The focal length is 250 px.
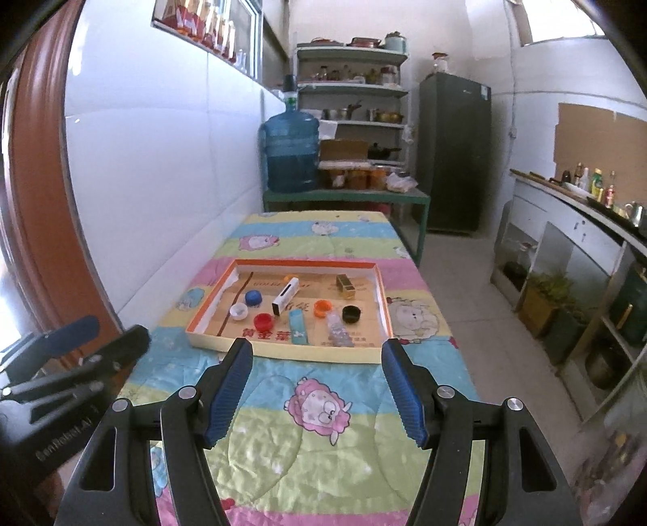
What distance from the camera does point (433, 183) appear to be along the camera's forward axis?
185.4 centimetres

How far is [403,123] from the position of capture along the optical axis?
1793mm

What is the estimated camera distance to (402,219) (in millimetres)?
2321

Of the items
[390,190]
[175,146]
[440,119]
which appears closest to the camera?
[175,146]

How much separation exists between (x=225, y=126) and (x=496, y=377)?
1.38 meters

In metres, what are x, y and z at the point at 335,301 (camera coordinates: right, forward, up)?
(0.028, 0.434, -0.043)

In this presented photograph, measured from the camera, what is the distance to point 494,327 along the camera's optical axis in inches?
41.66

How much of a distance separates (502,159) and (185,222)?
2.44 meters

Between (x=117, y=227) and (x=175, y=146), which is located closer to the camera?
(x=117, y=227)

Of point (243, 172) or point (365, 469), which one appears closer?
point (365, 469)

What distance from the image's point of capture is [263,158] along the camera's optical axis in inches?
42.66

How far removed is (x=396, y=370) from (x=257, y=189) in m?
1.06

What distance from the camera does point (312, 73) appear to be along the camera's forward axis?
1798 mm

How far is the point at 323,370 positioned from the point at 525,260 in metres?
1.52

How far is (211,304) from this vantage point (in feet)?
1.34

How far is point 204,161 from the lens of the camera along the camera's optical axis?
0.54 metres

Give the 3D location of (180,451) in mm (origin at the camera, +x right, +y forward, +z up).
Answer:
(-38, 48, -47)
